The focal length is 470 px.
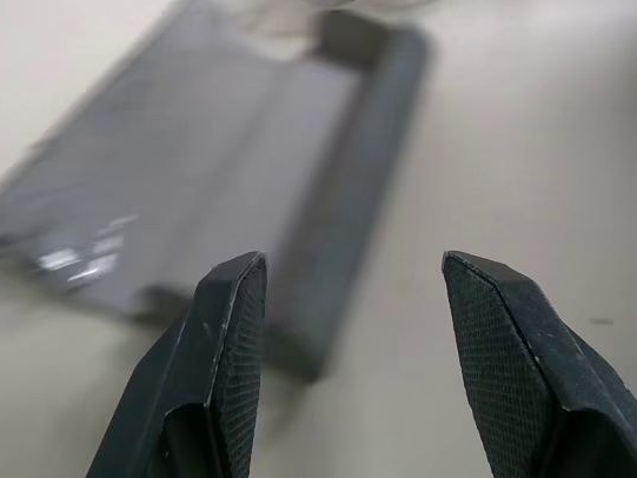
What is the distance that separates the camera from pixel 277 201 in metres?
0.18

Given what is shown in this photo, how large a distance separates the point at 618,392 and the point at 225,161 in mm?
159

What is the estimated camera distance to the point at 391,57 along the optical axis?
0.612ft

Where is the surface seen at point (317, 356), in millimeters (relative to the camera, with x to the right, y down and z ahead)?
(0, 31, 124)

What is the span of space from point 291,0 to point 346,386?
8.71 inches

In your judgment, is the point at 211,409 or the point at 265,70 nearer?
the point at 211,409

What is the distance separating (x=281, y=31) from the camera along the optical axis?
0.802 ft

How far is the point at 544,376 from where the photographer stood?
6.2cm

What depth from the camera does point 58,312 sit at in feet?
0.48

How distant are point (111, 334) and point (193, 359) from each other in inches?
3.54

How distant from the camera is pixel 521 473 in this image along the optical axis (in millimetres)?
68

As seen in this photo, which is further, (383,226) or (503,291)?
(383,226)

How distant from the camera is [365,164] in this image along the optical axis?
0.16 metres

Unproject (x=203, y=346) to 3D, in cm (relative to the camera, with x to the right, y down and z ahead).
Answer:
(-1.7, 1.6, 6.9)

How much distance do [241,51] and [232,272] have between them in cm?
17.8

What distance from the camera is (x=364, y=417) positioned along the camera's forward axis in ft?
0.40

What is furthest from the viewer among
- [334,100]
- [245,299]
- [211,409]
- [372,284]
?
[334,100]

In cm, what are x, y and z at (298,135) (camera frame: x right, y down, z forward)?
(-0.8, -4.4, 19.8)

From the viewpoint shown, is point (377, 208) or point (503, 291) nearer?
point (503, 291)

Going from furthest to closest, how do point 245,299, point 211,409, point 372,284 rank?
point 372,284, point 245,299, point 211,409

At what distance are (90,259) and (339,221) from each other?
0.09m

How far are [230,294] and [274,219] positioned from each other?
95 mm

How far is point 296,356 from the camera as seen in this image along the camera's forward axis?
0.412 ft
